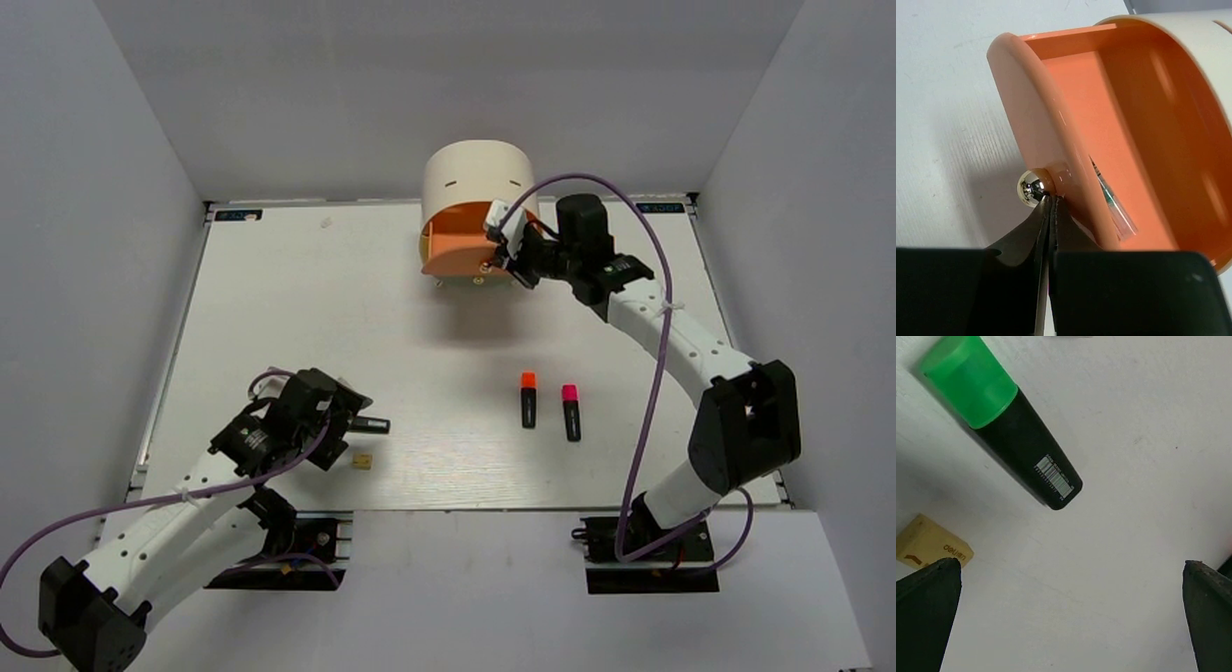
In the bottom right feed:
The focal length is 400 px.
Operator: What's the minimum gripper opening that fits around the green-capped highlighter seen at (1002, 417)? Round it.
Robot: Around 3 cm
Operator: Estimate the distance that separates the green-capped highlighter seen at (1002, 417) and the tan block seen at (932, 544). Round it.
Robot: Around 7 cm
Operator: what is distance of the tan block seen at (932, 544) to the camera
Round it.
Robot: Around 19 cm
